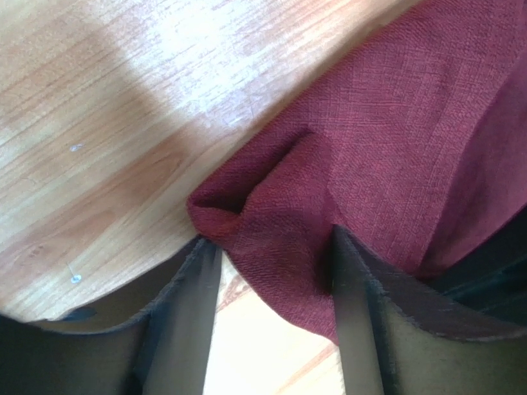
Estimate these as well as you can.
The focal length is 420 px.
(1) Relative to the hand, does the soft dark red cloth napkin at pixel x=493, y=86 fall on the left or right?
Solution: right
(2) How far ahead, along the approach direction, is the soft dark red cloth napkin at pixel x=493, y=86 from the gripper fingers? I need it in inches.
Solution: 2.4
